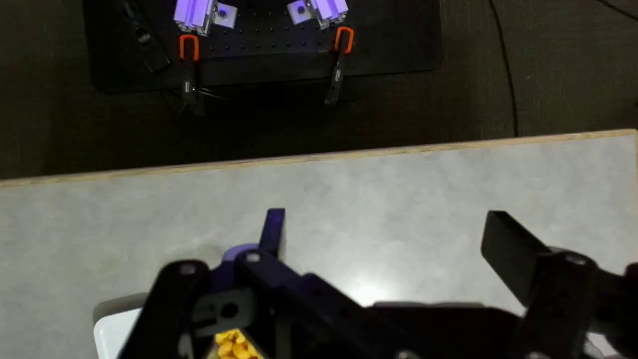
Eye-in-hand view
Estimate the real-world distance between pixel (x=417, y=217) and pixel (x=258, y=146). -> ~35.7 inches
Estimate the real-world distance between pixel (x=444, y=175) and pixel (x=449, y=119). -> ~36.8 inches
Estimate the real-world distance between pixel (x=230, y=178) and pixel (x=190, y=142). -> ~35.1 inches
Which of pixel (x=190, y=142) and pixel (x=230, y=178) is the camera farther from? -> pixel (x=190, y=142)
